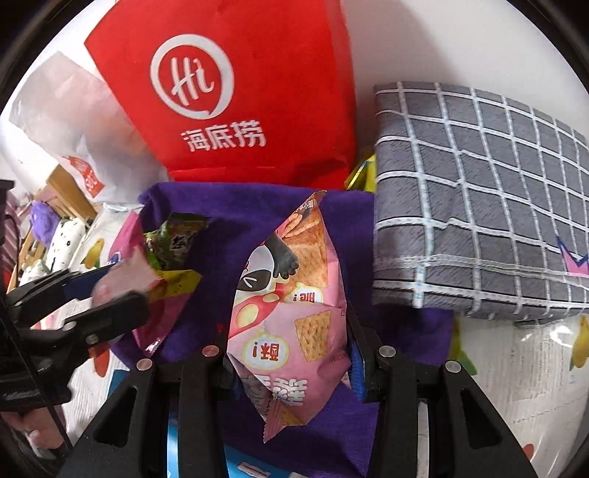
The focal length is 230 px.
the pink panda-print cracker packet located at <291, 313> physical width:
45 mm
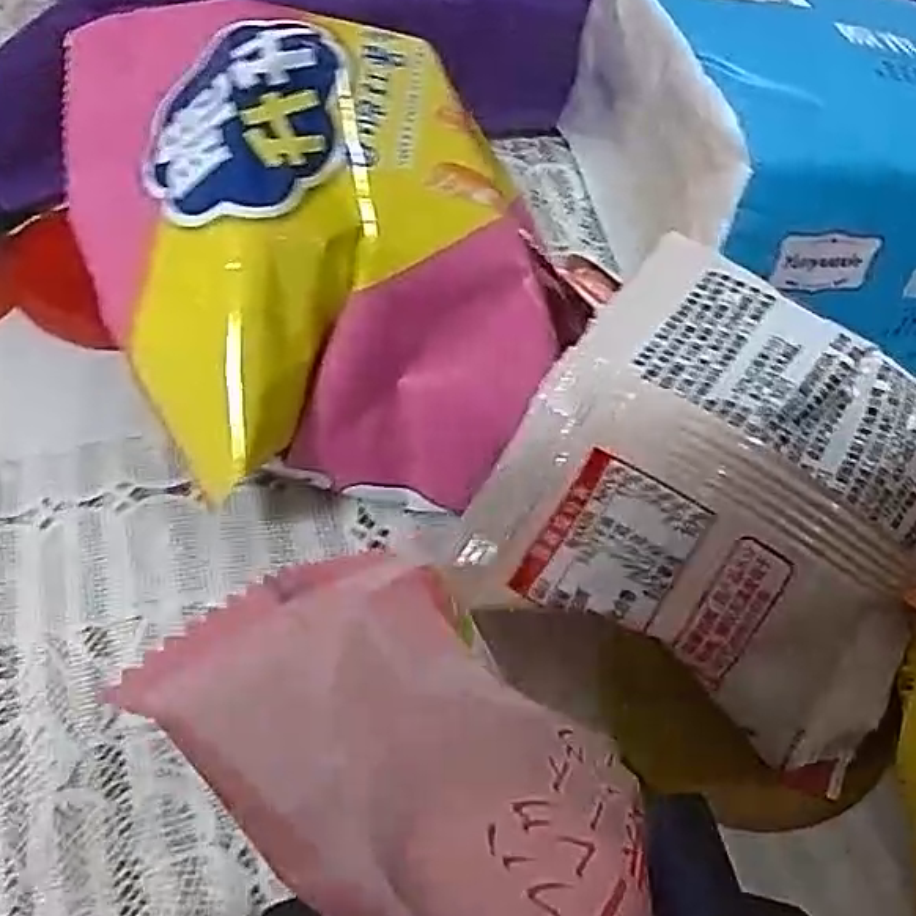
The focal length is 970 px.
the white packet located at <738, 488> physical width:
63 mm
